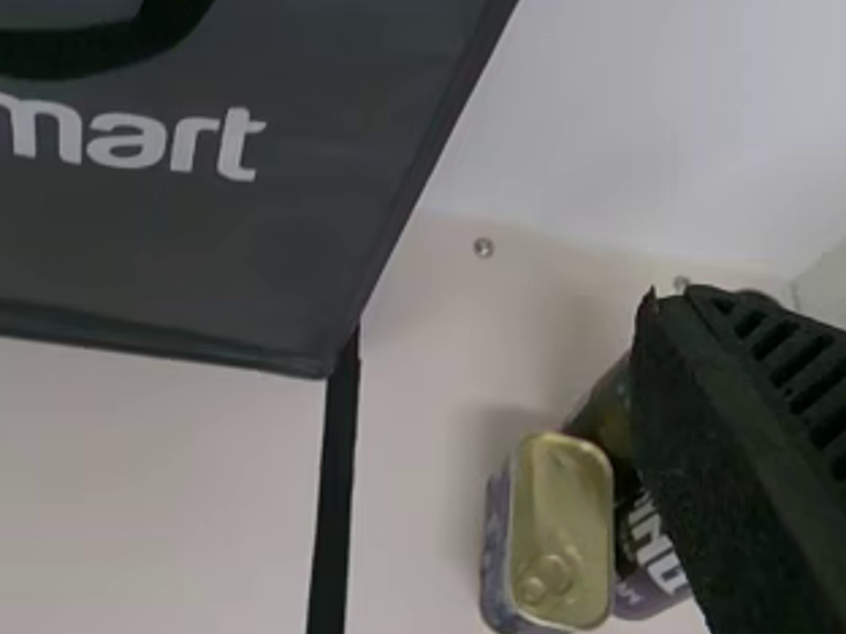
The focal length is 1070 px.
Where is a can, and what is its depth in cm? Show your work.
Location: (546, 575)
Edge pixels: (484, 539), (611, 539)
Apparent span = 611 - 484 = 127 px
Real span ≈ 6.5 cm
Depth = focal length * real span / apparent span = 1070 * 6.5 / 127 = 54.8 cm
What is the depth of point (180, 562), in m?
0.533
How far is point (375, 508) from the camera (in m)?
0.573
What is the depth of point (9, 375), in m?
0.563
